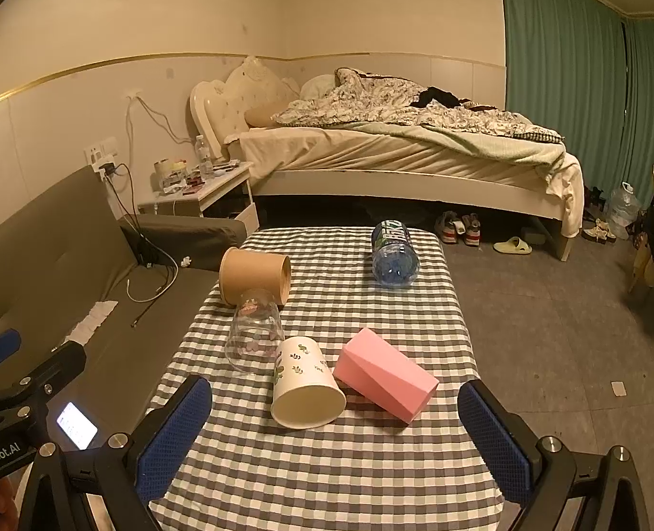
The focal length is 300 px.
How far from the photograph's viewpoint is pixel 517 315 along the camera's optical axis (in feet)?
3.389

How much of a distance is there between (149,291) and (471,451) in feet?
3.146

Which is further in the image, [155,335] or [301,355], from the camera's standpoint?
[155,335]

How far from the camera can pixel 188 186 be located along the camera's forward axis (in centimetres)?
115.7

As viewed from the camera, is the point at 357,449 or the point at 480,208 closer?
the point at 357,449

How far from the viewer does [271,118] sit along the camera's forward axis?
1568 mm

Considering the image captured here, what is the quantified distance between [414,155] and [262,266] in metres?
1.172

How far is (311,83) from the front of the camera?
5.911ft

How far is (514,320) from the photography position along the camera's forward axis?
3.345 feet

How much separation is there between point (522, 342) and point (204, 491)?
3.694 feet

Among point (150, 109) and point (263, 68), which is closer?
point (150, 109)

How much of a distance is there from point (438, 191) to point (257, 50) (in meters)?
1.877

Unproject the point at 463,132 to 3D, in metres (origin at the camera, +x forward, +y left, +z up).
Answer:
(1.210, -0.643, 0.653)

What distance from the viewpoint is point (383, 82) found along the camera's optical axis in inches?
68.55

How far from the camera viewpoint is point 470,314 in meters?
1.073

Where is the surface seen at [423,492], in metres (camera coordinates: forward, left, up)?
(0.200, -0.088, -0.205)

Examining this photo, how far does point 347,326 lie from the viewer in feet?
1.273
